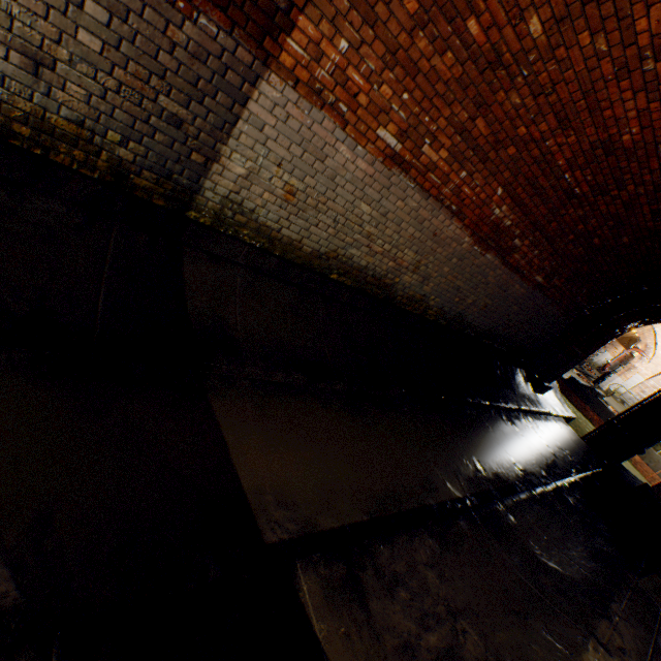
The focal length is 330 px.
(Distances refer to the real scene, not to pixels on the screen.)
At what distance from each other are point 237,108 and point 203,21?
0.59m

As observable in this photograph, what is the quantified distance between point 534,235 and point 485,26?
366 cm

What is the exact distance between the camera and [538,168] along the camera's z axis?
450 centimetres

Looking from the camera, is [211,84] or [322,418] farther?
[322,418]

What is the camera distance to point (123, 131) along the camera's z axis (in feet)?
9.15

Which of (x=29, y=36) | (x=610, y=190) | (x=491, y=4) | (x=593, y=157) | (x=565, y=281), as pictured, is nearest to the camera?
(x=29, y=36)

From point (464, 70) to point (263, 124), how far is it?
6.76 feet

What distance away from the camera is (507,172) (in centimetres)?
446

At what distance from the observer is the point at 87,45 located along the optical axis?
2377 millimetres

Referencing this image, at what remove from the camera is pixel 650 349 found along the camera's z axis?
19047 millimetres

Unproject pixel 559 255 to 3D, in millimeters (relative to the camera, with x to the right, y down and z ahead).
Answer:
(4445, -1455, 6422)

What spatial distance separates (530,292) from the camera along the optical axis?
23.5 feet

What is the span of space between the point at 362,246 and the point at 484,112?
202 centimetres

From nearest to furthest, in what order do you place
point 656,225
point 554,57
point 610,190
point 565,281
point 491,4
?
point 491,4 < point 554,57 < point 610,190 < point 656,225 < point 565,281

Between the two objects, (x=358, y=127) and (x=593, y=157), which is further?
(x=593, y=157)

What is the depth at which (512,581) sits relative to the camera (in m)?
3.20

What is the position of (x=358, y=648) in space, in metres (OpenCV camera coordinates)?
(0.17, 1.91, 1.99)

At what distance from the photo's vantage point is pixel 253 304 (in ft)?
12.7

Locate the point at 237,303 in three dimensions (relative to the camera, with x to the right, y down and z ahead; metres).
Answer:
(-1.05, -0.31, 3.71)

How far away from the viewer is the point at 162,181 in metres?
3.15

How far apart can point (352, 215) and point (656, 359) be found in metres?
23.3

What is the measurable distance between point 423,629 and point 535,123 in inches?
201

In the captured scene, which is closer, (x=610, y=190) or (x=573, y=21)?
(x=573, y=21)
